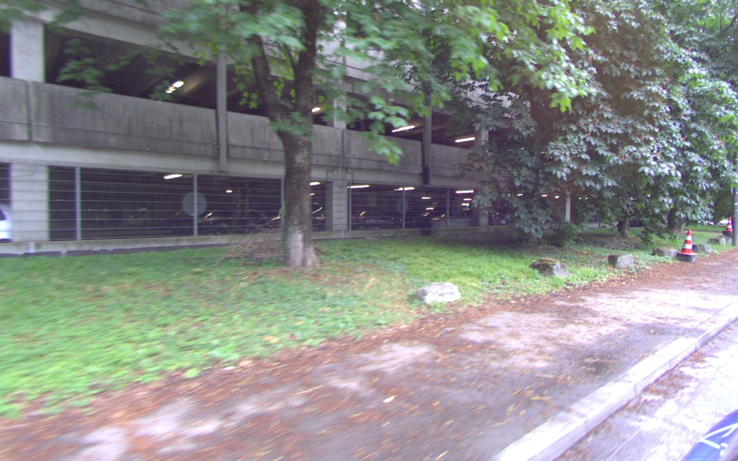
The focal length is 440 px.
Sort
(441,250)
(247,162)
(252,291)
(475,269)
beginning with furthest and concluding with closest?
1. (247,162)
2. (441,250)
3. (475,269)
4. (252,291)

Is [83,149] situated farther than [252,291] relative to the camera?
Yes

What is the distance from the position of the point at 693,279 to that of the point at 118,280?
1085 cm

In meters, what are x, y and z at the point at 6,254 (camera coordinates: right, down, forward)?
(-7.10, 0.46, 8.49)

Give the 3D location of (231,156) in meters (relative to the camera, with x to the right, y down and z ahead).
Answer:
(-3.64, -1.87, 11.51)

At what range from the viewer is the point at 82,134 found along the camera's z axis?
9.30 meters

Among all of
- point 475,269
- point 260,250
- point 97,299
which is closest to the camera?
point 97,299

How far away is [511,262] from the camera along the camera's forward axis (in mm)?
9698

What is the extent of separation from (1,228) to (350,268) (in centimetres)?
766

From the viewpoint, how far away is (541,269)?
9075 millimetres

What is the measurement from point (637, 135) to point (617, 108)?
85 cm

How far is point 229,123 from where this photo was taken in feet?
37.7

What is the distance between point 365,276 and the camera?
24.6ft

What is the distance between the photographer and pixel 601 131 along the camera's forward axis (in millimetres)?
9599

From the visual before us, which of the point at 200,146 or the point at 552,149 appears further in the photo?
the point at 200,146

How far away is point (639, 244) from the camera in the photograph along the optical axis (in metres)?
15.9

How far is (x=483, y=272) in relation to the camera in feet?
28.0

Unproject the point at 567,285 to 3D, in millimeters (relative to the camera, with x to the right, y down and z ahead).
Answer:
(3654, 980, 8177)

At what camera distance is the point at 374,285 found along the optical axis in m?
7.02

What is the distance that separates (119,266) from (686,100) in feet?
40.1

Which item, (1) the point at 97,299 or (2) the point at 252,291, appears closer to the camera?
(1) the point at 97,299

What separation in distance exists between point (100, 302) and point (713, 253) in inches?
719

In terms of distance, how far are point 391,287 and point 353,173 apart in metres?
7.93
